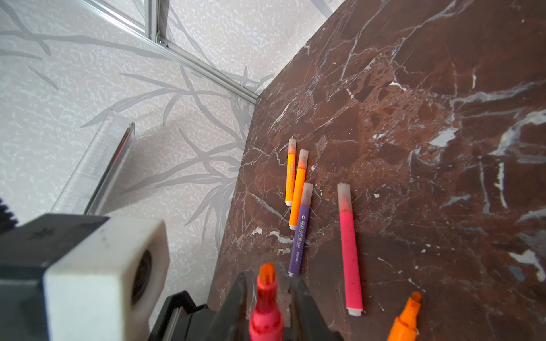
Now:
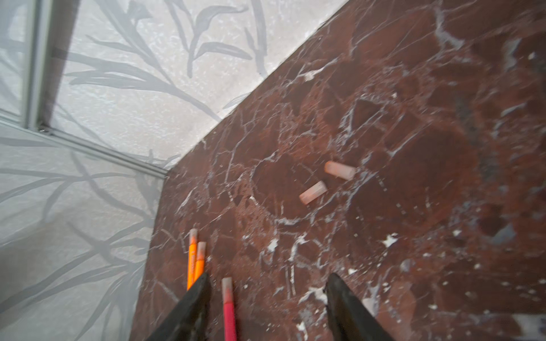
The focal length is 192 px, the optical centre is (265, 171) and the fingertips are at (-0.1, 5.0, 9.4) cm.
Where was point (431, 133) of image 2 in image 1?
out of view
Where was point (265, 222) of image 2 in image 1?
[424, 109]
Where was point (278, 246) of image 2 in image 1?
[459, 138]
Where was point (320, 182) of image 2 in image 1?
out of view
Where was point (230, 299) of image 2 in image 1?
[349, 208]
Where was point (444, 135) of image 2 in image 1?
out of view
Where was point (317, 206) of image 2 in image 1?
out of view
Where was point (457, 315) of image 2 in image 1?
out of view
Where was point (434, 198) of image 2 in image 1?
out of view
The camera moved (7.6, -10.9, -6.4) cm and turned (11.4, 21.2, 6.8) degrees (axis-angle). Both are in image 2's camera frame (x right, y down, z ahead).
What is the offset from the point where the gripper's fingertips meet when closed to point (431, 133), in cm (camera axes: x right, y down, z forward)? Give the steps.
In image 1: out of view, so can't triangulate
Estimated depth ≈ 20.0 cm
Right of the camera ≈ 17.3 cm
Down from the camera ≈ -3.7 cm
Offset = (right, down, depth) - fingertips = (17.3, -3.7, 20.0) - (-0.1, 5.0, 9.4) = (17.4, -8.7, 10.6) cm
Between the fingers? no
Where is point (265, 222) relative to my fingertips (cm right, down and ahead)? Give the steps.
In image 1: (424, 109)
Lens distortion: small, but non-square pixels can throw off triangulation
Estimated depth ≈ 32.1 cm
Right of the camera ≈ -0.1 cm
Down from the camera ≈ 7.8 cm
Offset = (right, down, depth) - fingertips = (-0.1, 7.8, 32.1) - (-0.1, 5.0, 9.4) = (0.0, 2.8, 22.7) cm
Between the fingers? no
